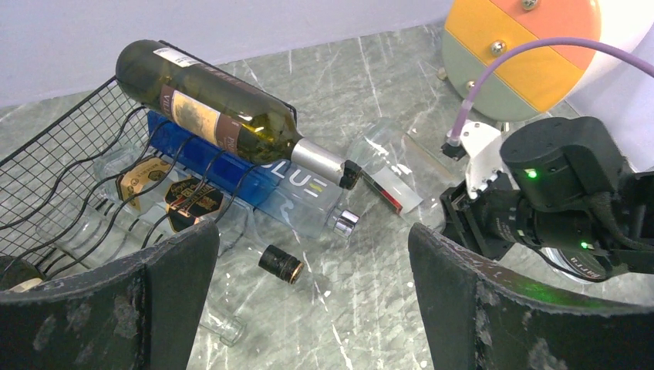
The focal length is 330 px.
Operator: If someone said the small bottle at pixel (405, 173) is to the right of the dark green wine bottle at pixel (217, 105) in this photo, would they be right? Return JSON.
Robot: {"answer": "yes"}
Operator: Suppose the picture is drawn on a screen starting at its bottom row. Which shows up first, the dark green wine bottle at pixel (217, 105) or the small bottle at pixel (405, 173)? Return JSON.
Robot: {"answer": "the small bottle"}
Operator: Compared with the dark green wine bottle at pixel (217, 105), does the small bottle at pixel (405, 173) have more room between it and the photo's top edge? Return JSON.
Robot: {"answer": "yes"}
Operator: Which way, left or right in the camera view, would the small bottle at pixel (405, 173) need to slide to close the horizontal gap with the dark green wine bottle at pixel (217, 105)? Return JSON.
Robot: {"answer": "left"}
